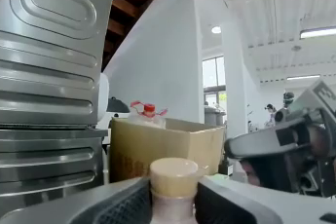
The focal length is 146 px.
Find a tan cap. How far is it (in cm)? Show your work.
Pixel: (174, 175)
Edges: (150, 178), (199, 178)
Size in pixels = 199 - 150 = 49 px
Actual size: about 3.5 cm
Depth = focal length * actual size / size in pixels = 146 * 3.5 / 49 = 10.4 cm
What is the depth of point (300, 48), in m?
2.27
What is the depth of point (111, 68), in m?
2.00
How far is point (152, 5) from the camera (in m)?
1.61
